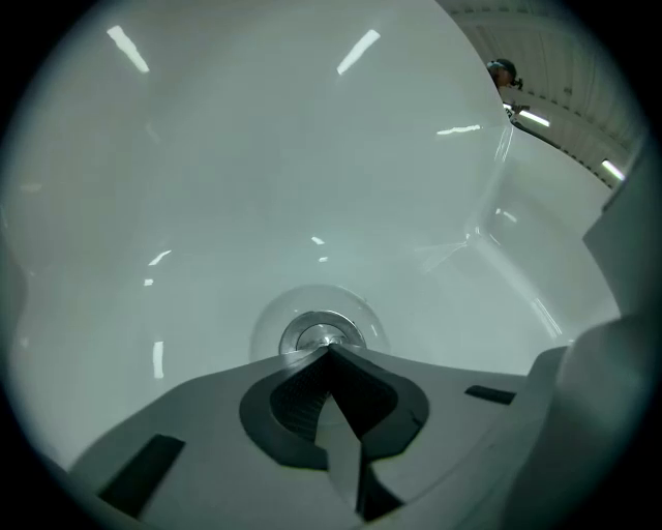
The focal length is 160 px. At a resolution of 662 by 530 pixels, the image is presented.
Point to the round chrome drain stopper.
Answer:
(314, 334)

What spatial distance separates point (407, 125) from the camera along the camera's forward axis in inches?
14.28
